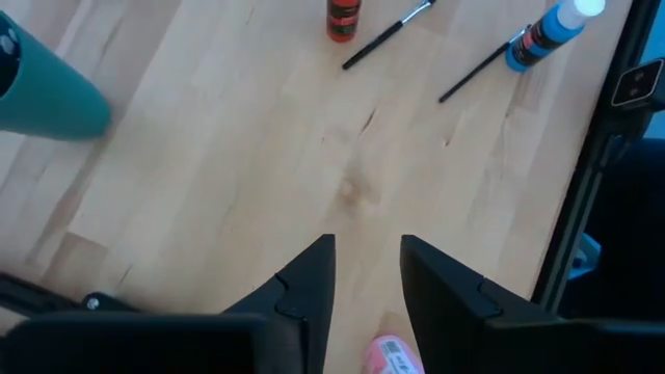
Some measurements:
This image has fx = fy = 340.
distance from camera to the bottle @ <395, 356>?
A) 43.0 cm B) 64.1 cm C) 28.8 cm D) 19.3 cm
C) 28.8 cm
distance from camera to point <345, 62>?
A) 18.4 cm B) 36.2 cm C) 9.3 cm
B) 36.2 cm
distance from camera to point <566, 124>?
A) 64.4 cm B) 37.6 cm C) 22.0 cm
B) 37.6 cm
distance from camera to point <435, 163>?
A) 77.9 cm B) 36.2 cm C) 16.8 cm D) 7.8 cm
B) 36.2 cm
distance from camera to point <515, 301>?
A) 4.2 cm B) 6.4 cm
B) 6.4 cm
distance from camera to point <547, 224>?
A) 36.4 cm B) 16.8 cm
A) 36.4 cm
